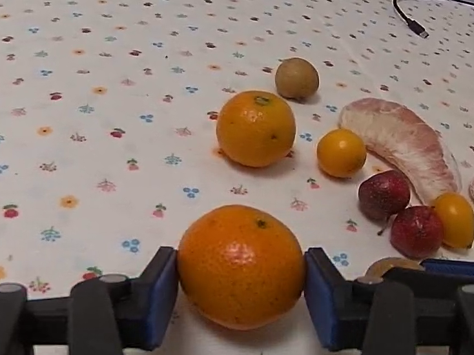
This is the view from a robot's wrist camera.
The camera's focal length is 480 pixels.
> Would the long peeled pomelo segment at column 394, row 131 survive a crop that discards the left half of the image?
yes
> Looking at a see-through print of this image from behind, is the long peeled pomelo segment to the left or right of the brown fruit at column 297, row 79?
left
